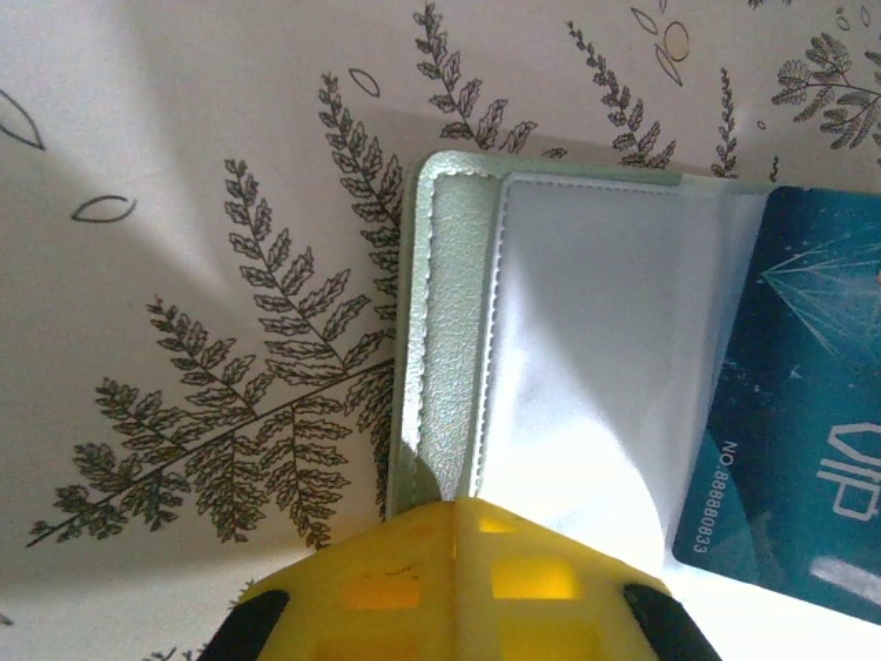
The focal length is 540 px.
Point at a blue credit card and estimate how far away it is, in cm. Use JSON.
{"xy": [812, 400], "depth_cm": 11.2}
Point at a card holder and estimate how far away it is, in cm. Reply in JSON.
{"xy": [454, 303], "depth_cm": 8.8}
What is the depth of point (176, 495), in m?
0.075
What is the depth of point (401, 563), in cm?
7.1
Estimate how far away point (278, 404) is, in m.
0.080
